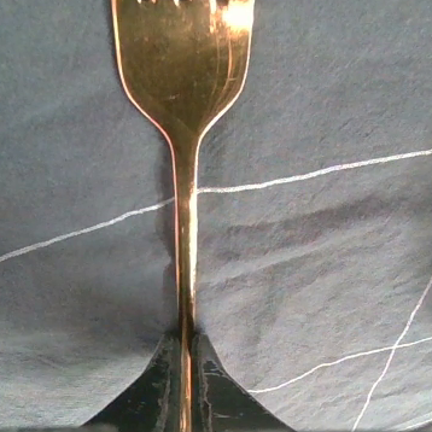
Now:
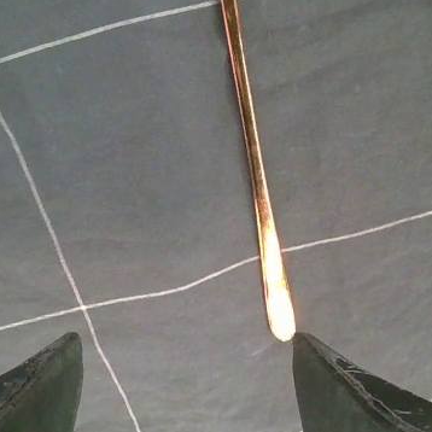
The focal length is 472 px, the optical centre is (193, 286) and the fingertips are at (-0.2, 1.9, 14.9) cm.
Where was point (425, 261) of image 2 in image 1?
[328, 388]
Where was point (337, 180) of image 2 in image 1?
[272, 353]
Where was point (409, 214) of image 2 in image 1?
[327, 361]
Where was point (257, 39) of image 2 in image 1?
[217, 238]
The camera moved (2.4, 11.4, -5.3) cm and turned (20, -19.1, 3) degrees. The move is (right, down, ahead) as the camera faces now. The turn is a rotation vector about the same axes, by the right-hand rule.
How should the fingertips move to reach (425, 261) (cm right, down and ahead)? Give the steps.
In image 1: (328, 388)
Lens distortion: small
Corrected for the turn = (328, 388) rotated by (-20, 19.1, -3) degrees = (584, 612)
Parallax in y = 612 - 261 = 351 px
Pixels from centre = 612 - 286 = 326 px
Depth = (focal length * move down - pixels from centre * move ahead) / parallax = (472 * 11.4 - 326 * (-5.3)) / 351 = (5380.8 - (-1727.8)) / 351 = 7108.6 / 351 = 20.3 cm
Right of the camera = (x - centre x) * depth / focal length = (425 - 193) * 20.3 / 472 = 10.0 cm
Down from the camera = (y - centre y) * depth / focal length = (261 - 286) * 20.3 / 472 = -1.1 cm
Offset = (right, down, depth) - fingertips = (10.0, -1.1, 20.3) - (-0.2, 1.9, 14.9) = (10.2, -3.0, 5.4) cm
Would the fingertips close on that exact spot? no
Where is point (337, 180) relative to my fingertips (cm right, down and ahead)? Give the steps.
In image 1: (272, 353)
Lens distortion: small
Corrected for the turn = (272, 353) rotated by (-20, 19.1, -3) degrees = (486, 552)
Parallax in y = 552 - 180 = 372 px
Pixels from centre = 552 - 286 = 266 px
Depth = (focal length * move down - pixels from centre * move ahead) / parallax = (472 * 11.4 - 266 * (-5.3)) / 372 = (5380.8 - (-1409.8)) / 372 = 6790.6 / 372 = 18.3 cm
Right of the camera = (x - centre x) * depth / focal length = (337 - 193) * 18.3 / 472 = 5.6 cm
Down from the camera = (y - centre y) * depth / focal length = (180 - 286) * 18.3 / 472 = -4.1 cm
Offset = (right, down, depth) - fingertips = (5.6, -4.1, 18.3) - (-0.2, 1.9, 14.9) = (5.8, -6.0, 3.4) cm
Would the fingertips close on that exact spot? no
